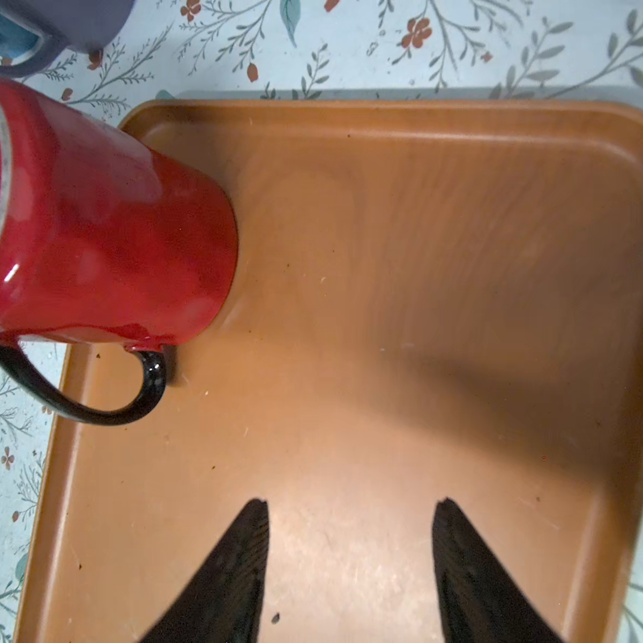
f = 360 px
- Does the tray at [436, 349] lie to the right of the claw here?
- yes
- To avoid the red mug, does the gripper go right or left?
- right
- Tell me whether the dark handle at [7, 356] is left or right of the tray at [436, 349] in the image.
- left
